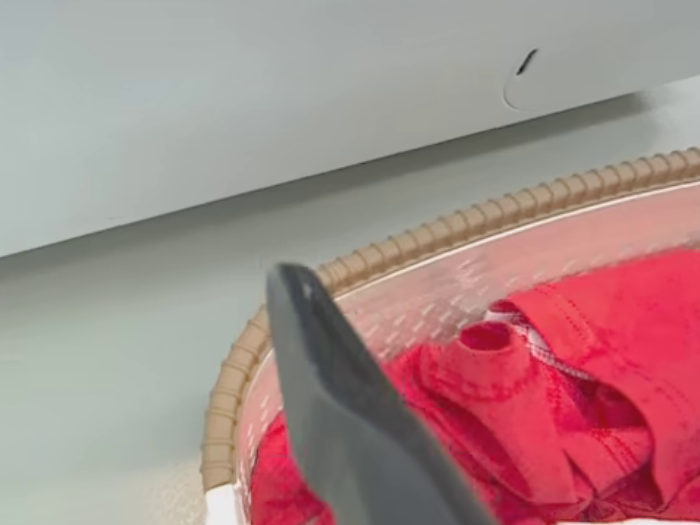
> Straight-line distance, the spot at x=407, y=339 to the basket at x=590, y=188?
[A] 16.1 cm [B] 8.4 cm
[B] 8.4 cm
> Straight-line distance, the washing machine at x=62, y=72 to the spot at x=474, y=66?
[A] 29.3 cm [B] 16.3 cm
[B] 16.3 cm
> Straight-line distance, the spot at x=6, y=511 to the spot at x=389, y=52?
[A] 44.7 cm [B] 27.1 cm
[B] 27.1 cm
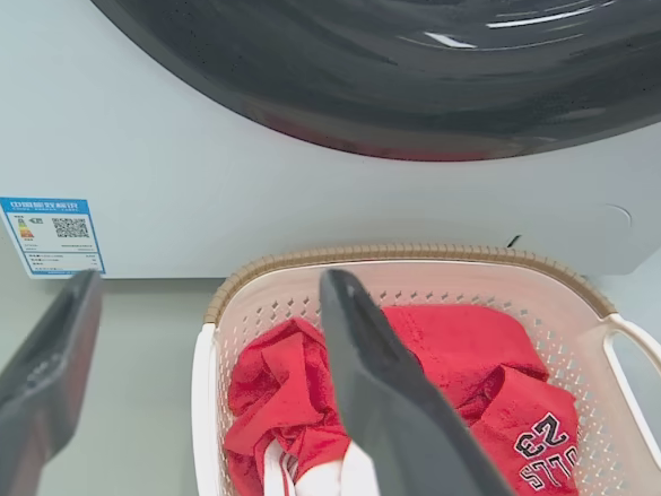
> Straight-line distance, the spot at x=280, y=114 to the basket at x=389, y=253?
[A] 14.4 cm [B] 27.6 cm [C] 7.5 cm
[A] 14.4 cm
> Straight-line distance, the spot at x=136, y=489 to the spot at x=339, y=460?
[A] 59.2 cm [B] 17.2 cm [C] 31.9 cm [D] 9.3 cm
[B] 17.2 cm
> Straight-line distance, the spot at x=436, y=27 to the spot at x=494, y=173?
[A] 28.0 cm [B] 16.5 cm [C] 9.7 cm [D] 47.4 cm
[B] 16.5 cm
